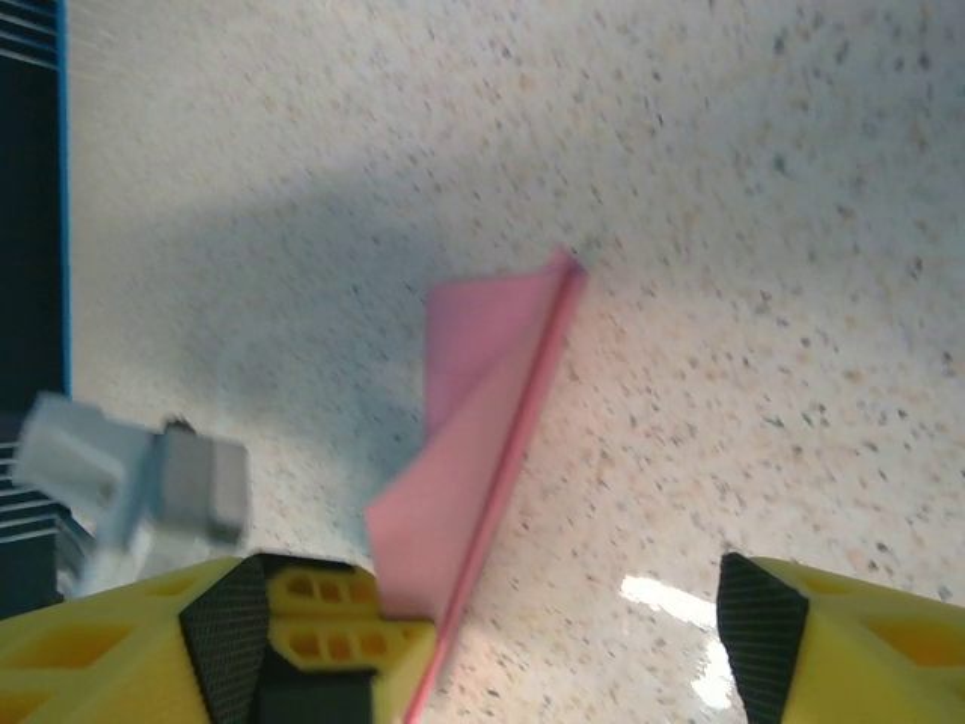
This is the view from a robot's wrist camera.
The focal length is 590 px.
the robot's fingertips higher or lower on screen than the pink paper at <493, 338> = lower
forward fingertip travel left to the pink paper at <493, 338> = 138 mm
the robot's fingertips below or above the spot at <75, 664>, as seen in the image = above
